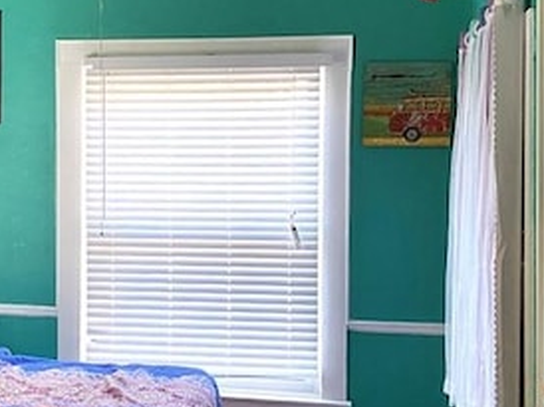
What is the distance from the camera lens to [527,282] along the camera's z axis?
3.07 meters

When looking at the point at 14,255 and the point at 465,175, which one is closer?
the point at 465,175

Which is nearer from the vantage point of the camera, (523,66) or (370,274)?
(523,66)

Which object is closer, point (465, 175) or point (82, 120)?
point (465, 175)

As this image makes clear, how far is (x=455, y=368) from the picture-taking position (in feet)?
12.2

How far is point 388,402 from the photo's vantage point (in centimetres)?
422

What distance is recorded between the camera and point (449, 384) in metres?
3.85

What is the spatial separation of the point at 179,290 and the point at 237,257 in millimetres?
317

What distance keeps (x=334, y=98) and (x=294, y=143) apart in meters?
0.27

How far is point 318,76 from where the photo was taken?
4.20m

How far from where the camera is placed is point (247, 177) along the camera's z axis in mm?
4233

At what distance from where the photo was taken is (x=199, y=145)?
167 inches

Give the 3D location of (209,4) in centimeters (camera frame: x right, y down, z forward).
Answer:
(-29, -91, 420)

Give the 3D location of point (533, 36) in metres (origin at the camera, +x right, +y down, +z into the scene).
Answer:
(0.81, -0.52, 3.00)

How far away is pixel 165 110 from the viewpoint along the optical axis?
4236 millimetres

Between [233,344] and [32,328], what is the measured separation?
3.19 ft

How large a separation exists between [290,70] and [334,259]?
2.88ft

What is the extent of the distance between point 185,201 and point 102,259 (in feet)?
1.61

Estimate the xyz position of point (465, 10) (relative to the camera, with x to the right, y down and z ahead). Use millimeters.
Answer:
(839, -842, 4150)

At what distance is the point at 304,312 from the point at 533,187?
1.51 m

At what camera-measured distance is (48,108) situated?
4.26 m
